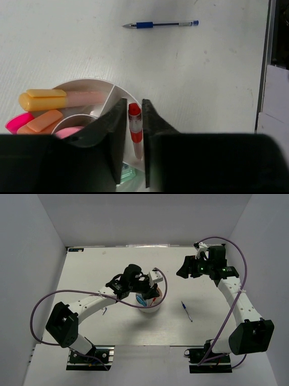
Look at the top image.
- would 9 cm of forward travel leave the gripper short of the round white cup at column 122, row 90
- no
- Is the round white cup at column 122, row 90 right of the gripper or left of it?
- left
